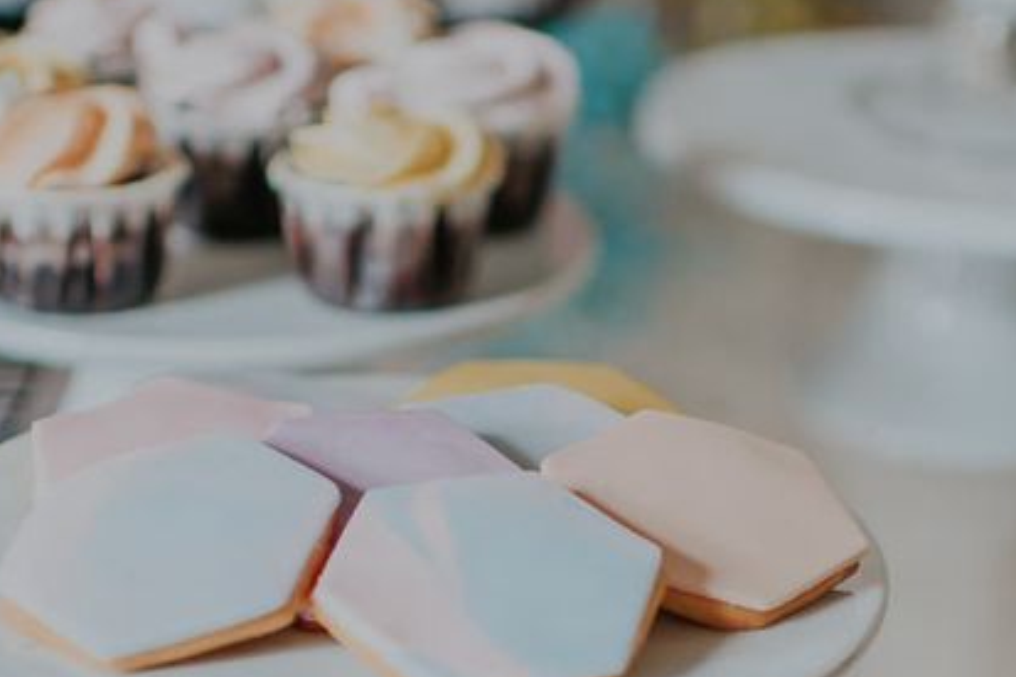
(1) Sanity check: how long is the white frosting swirl at pixel (473, 80) really in cm? Format: JSON
Solution: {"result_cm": 6.5}
(2) Next, the distance between the hexagon cookie at pixel (490, 592) and the white frosting swirl at pixel (473, 80). Answer in cm. Format: JSON
Solution: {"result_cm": 27.1}
(3) Range to the white frosting swirl at pixel (473, 80) in cm? Format: JSON
Solution: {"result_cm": 90.2}
